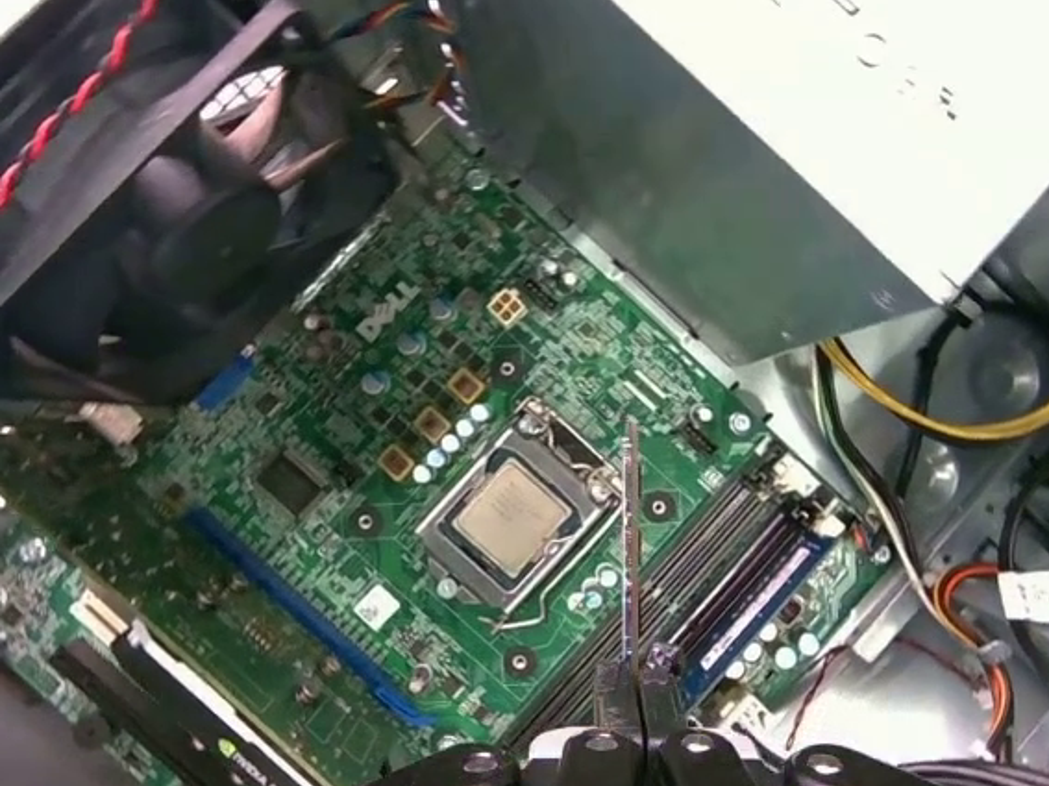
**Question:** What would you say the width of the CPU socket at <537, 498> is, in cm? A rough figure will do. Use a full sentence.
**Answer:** Measured across, the CPU socket at <537, 498> comes to 7 centimeters.

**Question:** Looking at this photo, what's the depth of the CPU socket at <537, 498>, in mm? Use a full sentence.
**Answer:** In camera coordinates, the CPU socket at <537, 498> has a depth of 261 millimeters.

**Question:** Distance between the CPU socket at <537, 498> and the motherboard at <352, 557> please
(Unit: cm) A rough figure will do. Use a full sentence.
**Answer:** The actual distance between the CPU socket at <537, 498> and the motherboard at <352, 557> is close to 7 centimeters.

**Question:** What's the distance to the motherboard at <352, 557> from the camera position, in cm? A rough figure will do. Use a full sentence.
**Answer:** The distance between the lens and the motherboard at <352, 557> is 26 centimeters.

